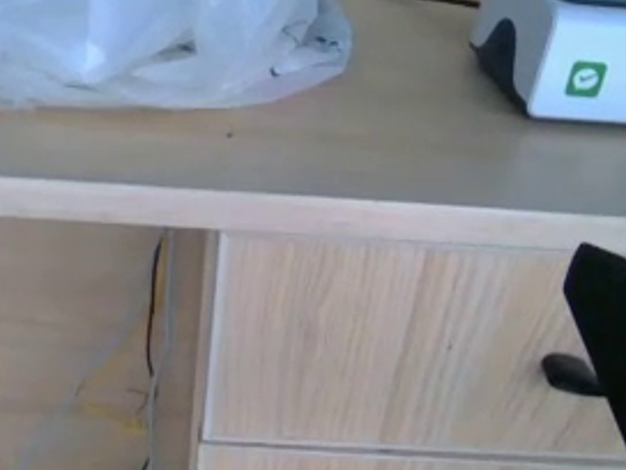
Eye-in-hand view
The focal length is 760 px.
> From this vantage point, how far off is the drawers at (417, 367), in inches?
14.3 inches
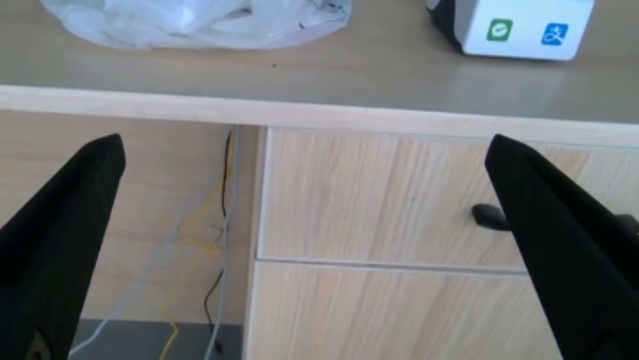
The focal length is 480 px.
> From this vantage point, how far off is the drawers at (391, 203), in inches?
14.1 inches
